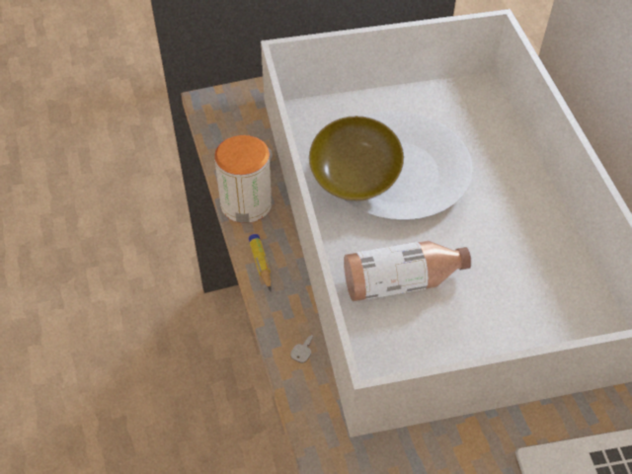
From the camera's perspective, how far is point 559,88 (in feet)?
4.913

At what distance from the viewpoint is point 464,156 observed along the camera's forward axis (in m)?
1.212

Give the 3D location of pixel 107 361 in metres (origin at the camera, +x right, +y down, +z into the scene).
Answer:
(-0.496, 0.297, 1.918)

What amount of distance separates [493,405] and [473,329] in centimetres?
11.3

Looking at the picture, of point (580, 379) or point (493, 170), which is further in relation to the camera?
point (493, 170)

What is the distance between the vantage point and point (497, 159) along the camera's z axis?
123.8 centimetres

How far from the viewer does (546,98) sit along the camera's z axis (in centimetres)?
118.2

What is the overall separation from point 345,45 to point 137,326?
101.1 cm

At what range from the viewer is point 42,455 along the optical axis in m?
1.772

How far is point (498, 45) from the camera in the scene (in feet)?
4.342

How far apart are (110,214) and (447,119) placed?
1199 mm

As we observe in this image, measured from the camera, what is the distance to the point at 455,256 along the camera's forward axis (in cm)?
106.5

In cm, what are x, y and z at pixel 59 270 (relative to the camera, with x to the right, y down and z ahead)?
(-66.1, 8.5, 208.4)

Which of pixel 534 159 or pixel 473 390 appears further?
pixel 534 159

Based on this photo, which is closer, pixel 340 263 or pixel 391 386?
pixel 391 386

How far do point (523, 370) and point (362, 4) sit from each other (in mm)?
839

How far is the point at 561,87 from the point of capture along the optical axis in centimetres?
149.0
